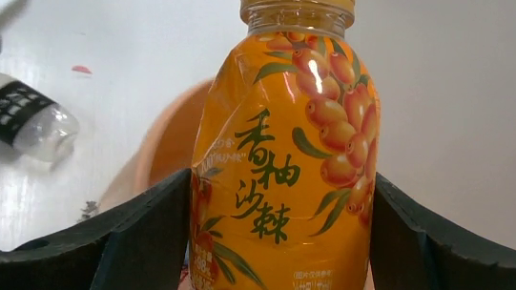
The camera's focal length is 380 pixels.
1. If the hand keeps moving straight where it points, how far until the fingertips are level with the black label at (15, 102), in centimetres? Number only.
17.5
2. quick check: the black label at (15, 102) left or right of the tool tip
left
